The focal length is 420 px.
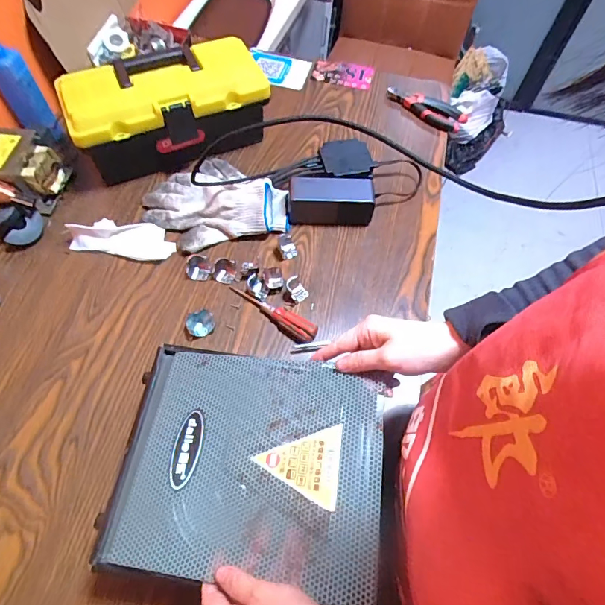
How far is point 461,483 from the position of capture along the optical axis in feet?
0.83

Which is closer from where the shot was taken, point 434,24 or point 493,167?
point 434,24

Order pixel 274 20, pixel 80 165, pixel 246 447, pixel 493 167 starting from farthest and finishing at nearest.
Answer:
1. pixel 493 167
2. pixel 274 20
3. pixel 80 165
4. pixel 246 447

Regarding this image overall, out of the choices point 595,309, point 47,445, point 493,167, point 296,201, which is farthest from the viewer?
point 493,167

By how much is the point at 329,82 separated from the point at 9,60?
0.52 meters

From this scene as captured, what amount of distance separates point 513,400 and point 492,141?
1.77 metres

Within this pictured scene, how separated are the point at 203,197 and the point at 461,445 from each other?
0.51 metres

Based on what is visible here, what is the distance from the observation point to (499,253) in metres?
1.54

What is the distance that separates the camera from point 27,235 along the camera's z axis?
589 millimetres

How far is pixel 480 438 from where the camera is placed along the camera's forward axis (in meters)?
0.25

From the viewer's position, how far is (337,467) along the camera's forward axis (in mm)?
356

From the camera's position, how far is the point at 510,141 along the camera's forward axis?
5.734ft

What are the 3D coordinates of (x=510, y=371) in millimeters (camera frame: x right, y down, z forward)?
(117, 39, 238)

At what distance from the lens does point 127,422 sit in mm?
499

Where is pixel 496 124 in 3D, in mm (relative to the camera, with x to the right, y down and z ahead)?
(762, -701, 1659)

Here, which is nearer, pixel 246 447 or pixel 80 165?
pixel 246 447

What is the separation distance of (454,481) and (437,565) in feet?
0.15

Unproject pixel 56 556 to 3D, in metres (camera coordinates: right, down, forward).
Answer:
(-0.249, 0.256, 0.426)

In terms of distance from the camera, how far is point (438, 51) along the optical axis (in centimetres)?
136.1

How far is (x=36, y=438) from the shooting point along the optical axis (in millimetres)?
479

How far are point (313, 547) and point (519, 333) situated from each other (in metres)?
0.22

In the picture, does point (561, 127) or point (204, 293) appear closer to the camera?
point (204, 293)

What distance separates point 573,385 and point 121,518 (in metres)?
0.36
